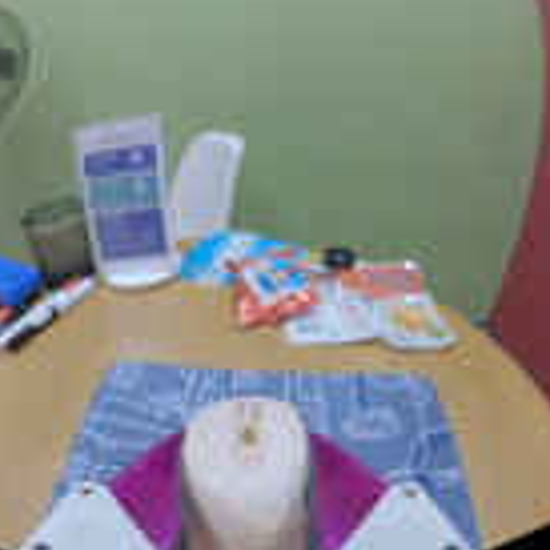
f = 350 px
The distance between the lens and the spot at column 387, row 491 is 3.7 inches.
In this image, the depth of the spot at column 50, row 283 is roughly 15.3 inches.
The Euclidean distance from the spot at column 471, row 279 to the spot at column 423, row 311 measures 49.5 inches.
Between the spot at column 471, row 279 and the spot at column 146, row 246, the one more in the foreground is the spot at column 146, row 246.
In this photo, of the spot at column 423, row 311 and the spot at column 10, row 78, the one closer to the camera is the spot at column 423, row 311.
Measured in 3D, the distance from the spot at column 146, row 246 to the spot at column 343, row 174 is 36.2 inches.
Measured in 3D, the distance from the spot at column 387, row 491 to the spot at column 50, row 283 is 17.5 inches.
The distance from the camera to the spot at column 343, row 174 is 46.0 inches.
